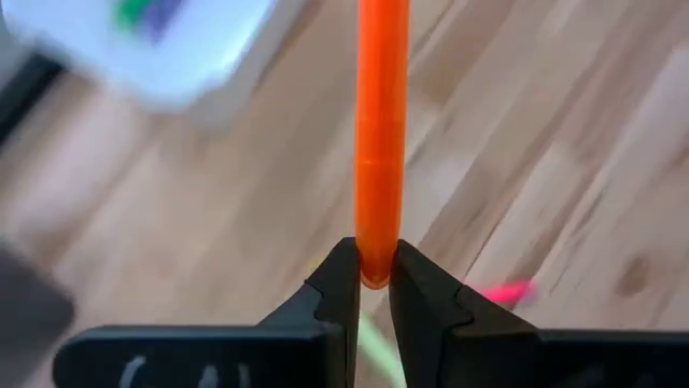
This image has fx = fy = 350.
Query: i need the depth for the surface at (151, 278)
Answer in inches.
Result: The surface at (151, 278) has a depth from the camera of 10.6 inches.
Query: For the orange marker at (381, 140) and the surface at (519, 181), whose distance to the camera is larger?
Result: In this photo, of the orange marker at (381, 140) and the surface at (519, 181), the more distant one is the surface at (519, 181).
Query: i need the depth for the surface at (26, 110)
Answer in inches.
Result: The camera sees the surface at (26, 110) at a depth of 11.1 inches.
Query: Now find how far the surface at (489, 164) is from the orange marker at (381, 140). Answer in inches.
Result: Between the orange marker at (381, 140) and the surface at (489, 164), the distance is 8.9 inches.
